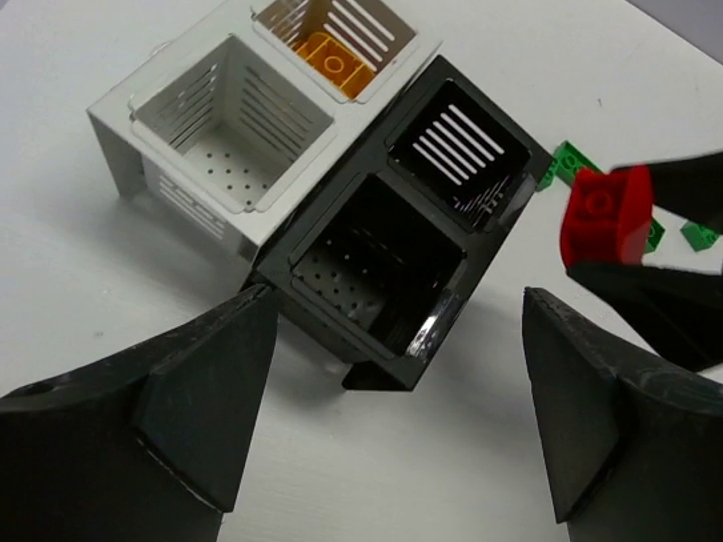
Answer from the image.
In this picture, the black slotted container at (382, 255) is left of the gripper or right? The answer is left.
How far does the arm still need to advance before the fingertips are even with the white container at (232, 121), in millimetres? Around 223 millimetres forward.
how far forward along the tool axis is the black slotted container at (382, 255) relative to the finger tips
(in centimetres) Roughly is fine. Looks like 15 centimetres.
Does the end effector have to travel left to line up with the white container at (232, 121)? yes
